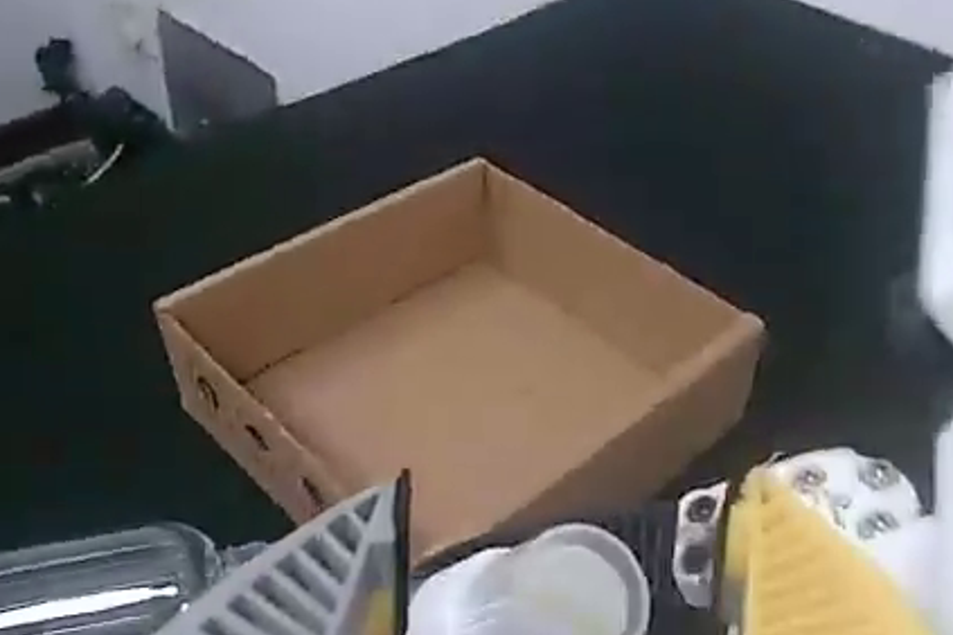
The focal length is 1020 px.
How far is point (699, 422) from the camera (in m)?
0.370
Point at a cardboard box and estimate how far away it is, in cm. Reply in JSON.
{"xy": [458, 334], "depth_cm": 43.4}
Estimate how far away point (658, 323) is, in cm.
40.7
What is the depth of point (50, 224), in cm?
49.9
